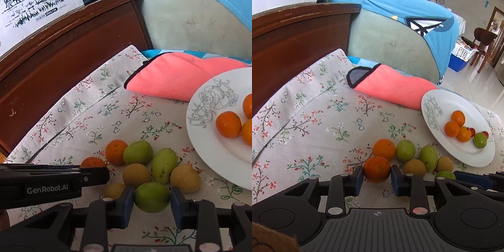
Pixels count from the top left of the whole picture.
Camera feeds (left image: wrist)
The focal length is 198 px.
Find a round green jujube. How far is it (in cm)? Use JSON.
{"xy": [152, 197], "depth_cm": 13.0}
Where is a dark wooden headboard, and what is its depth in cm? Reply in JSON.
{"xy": [53, 72], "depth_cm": 34.1}
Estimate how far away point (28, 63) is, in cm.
29.5
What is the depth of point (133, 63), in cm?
42.5
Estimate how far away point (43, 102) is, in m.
0.350
